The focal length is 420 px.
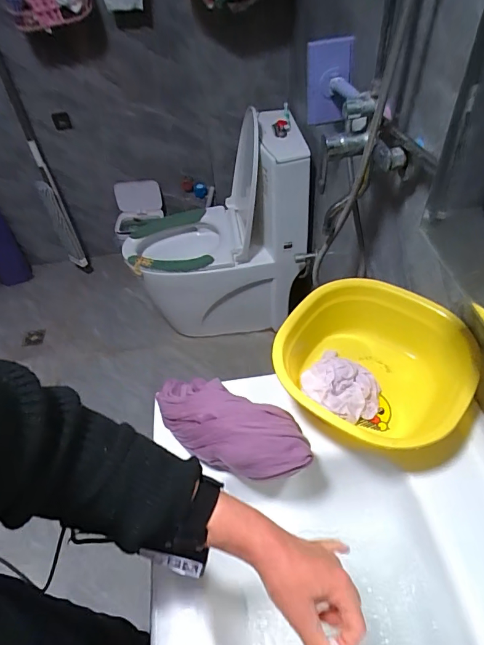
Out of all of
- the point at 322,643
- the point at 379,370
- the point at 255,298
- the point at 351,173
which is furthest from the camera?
the point at 255,298

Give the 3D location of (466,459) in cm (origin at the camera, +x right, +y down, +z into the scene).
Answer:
(30.1, 18.3, 55.9)

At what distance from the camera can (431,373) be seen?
1.991ft

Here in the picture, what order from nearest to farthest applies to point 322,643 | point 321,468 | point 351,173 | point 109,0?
point 322,643 → point 321,468 → point 351,173 → point 109,0

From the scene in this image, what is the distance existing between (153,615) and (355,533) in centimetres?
28.0

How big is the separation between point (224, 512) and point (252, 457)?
15.1cm

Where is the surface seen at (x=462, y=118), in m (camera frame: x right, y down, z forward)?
(0.932, -0.864, 1.766)

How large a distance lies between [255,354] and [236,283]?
0.965 ft

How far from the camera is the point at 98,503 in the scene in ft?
1.121

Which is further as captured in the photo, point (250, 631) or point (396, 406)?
point (396, 406)

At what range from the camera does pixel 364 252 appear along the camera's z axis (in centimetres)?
94.5

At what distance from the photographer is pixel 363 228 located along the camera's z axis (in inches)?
35.25

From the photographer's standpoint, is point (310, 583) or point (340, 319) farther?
point (340, 319)

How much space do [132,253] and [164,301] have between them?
223 millimetres

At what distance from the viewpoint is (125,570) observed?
3.912 ft

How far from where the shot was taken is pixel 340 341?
698 millimetres

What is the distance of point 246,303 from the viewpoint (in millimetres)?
1594

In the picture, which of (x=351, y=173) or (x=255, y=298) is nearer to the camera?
(x=351, y=173)

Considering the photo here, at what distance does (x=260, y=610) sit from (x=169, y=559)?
0.219 meters

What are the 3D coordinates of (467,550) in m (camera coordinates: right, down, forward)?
(0.280, 0.284, 0.520)

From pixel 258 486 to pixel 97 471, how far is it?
32.7cm

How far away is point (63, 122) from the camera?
1.480 meters

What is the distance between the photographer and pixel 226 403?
0.551m
